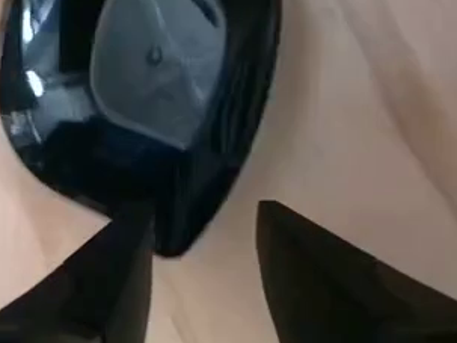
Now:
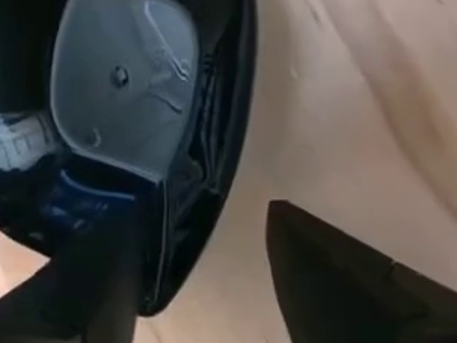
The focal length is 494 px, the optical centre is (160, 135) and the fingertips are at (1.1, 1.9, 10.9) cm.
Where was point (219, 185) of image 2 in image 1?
[235, 158]
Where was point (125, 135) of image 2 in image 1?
[156, 107]
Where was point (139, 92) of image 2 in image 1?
[170, 71]
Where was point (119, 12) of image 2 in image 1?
out of view
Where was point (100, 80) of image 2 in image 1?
[136, 58]
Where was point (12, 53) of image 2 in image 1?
[64, 28]
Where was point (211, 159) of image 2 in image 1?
[230, 136]
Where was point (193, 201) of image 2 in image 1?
[212, 170]
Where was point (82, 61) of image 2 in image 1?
[121, 40]
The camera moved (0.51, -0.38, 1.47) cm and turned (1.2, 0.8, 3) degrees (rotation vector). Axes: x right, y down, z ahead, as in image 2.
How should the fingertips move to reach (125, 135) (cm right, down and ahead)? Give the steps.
Match in image 1: (156, 107)
Lens distortion: small
With the camera's turn undone = (156, 107) rotated by (-1.2, -0.8, -3) degrees = (148, 118)
Disparity in x = 148 - 125 = 23 px
Pixels from centre = 148 - 160 = -12 px
Depth = (focal length * move right - pixels from centre * move ahead) / disparity = (494 * 0.51 - (-12) * 1.47) / 23 = (251.94 - (-17.64)) / 23 = 269.58 / 23 = 11.7 cm
Right of the camera = (x - centre x) * depth / focal length = (125 - 160) * 11.7 / 494 = -0.8 cm
Down from the camera = (y - centre y) * depth / focal length = (135 - 135) * 11.7 / 494 = 0.0 cm
Offset = (right, down, depth) - fingertips = (-0.8, 0.0, 11.7) - (1.1, 1.9, 10.9) = (-1.9, -1.9, 0.8) cm
Is that point where the fingertips would close? maybe
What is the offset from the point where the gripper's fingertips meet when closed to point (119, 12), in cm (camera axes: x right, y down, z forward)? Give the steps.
Match in image 1: out of view, so can't triangulate
Estimated depth: about 10.8 cm
Right of the camera = (x - centre x) * depth / focal length = (119 - 160) * 10.8 / 494 = -0.9 cm
Down from the camera = (y - centre y) * depth / focal length = (12 - 135) * 10.8 / 494 = -2.7 cm
Offset = (right, down, depth) - fingertips = (-0.9, -2.7, 10.8) - (1.1, 1.9, 10.9) = (-2.0, -4.6, -0.1) cm
Is that point where the fingertips would close? no
